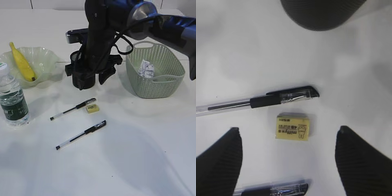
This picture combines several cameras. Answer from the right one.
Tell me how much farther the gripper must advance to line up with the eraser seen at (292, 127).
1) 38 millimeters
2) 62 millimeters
2
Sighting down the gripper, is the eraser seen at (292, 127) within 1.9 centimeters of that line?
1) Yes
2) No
2
